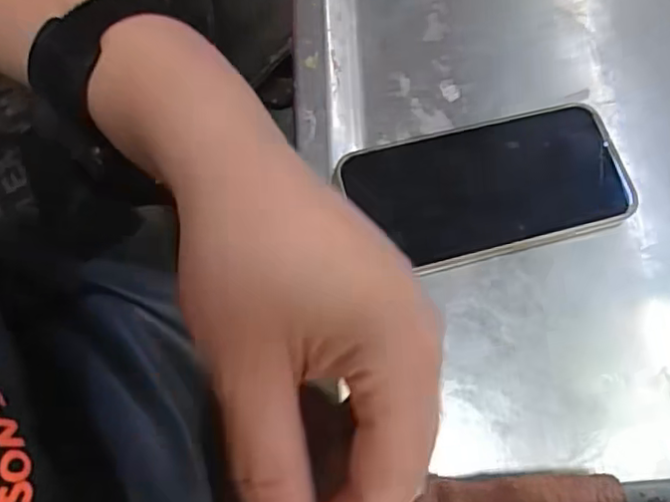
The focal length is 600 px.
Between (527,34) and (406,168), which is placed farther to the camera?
(527,34)

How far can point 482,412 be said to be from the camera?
0.299 m

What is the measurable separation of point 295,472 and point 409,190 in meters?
0.194

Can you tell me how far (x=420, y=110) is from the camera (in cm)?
35.3

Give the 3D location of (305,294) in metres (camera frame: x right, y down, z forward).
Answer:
(-0.008, 0.012, 0.168)

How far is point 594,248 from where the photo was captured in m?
0.324

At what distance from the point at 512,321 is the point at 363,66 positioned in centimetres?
17.8

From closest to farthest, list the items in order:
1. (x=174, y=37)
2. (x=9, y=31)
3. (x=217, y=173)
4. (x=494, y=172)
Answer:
(x=217, y=173)
(x=174, y=37)
(x=9, y=31)
(x=494, y=172)

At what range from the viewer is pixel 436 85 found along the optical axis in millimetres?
360

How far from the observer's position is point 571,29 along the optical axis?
1.228 feet

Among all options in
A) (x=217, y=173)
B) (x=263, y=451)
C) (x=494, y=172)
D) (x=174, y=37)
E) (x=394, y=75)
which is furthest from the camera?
(x=394, y=75)

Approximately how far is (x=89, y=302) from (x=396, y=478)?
0.814ft

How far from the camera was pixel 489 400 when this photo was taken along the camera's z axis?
0.987ft

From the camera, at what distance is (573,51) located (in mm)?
367

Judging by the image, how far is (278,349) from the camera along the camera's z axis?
0.547 feet

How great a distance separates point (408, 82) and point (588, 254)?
0.147m

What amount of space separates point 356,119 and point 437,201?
69 mm

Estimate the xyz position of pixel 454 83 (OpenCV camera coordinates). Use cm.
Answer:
(7.4, -10.3, 36.1)

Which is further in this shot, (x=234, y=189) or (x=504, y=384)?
(x=504, y=384)

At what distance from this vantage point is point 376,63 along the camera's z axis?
36.8 centimetres

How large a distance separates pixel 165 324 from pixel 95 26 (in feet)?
0.617

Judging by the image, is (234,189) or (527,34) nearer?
(234,189)

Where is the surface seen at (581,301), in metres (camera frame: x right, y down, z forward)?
(0.133, 0.027, 0.317)
